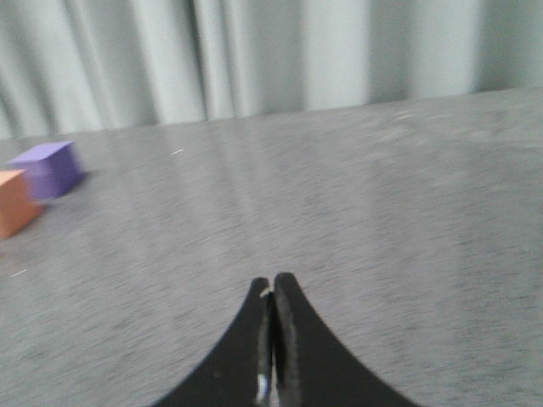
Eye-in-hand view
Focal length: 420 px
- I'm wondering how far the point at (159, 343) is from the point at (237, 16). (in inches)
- 20.6 in
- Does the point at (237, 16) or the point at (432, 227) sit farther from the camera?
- The point at (237, 16)
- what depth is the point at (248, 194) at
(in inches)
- 19.6 in
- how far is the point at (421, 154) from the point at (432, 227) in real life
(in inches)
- 6.2 in
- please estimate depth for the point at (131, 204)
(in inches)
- 20.7 in
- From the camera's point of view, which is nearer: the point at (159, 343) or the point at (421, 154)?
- The point at (159, 343)
